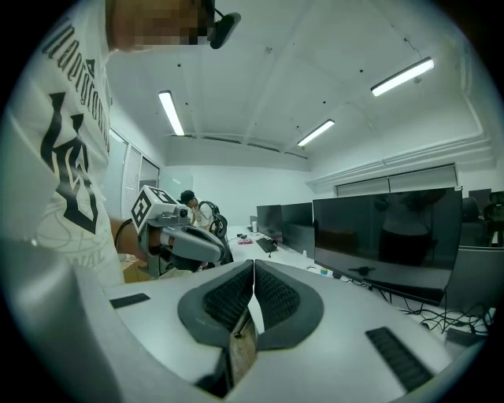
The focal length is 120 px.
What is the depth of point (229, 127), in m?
3.14
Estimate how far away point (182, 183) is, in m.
3.01
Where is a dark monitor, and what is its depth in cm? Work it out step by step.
Position in the image: (268, 214)
Edge pixels: (269, 206), (270, 237)
Apparent size = √((270 - 269)² + (237 - 206)²) = 31 px
Real size ≈ 35.2 cm
Depth = focal length · real size / apparent size = 120 · 35.2 / 31 = 136.3 cm
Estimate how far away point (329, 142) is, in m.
3.42
